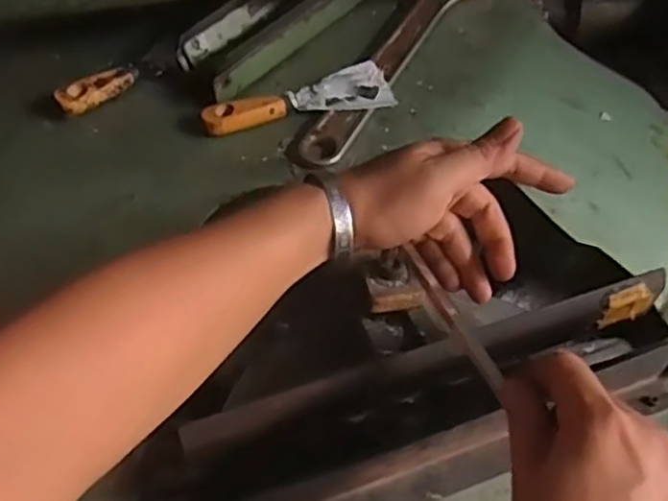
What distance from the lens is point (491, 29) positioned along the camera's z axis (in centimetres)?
66.0

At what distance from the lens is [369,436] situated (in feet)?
1.611

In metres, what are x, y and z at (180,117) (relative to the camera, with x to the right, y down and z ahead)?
(-0.129, -0.112, 0.573)

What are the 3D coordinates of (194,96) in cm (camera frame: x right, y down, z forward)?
(-11.9, -13.1, 58.0)

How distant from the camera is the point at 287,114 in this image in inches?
22.69

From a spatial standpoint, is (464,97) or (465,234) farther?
(464,97)

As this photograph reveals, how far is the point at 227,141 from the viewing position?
22.34 inches

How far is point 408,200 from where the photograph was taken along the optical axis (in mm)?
389

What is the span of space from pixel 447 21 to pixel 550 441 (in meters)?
0.446

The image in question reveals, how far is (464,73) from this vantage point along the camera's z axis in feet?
2.059

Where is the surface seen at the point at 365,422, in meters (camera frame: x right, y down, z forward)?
(0.022, 0.121, 0.485)

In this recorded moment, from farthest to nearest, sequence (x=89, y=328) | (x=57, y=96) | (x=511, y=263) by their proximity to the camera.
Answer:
(x=57, y=96) → (x=511, y=263) → (x=89, y=328)

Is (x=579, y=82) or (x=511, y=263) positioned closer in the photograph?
(x=511, y=263)

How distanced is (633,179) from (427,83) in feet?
0.654

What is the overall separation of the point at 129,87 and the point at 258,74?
11.4cm

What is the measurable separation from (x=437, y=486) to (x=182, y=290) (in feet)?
0.869

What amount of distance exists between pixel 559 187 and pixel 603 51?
394mm

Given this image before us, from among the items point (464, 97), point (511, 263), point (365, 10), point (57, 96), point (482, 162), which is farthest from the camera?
point (365, 10)

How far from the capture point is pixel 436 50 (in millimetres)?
639

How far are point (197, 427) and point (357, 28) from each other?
1.391 ft

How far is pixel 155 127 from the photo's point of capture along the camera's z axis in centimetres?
57.0

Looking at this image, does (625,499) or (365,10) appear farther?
(365,10)

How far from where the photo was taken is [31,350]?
0.278 metres
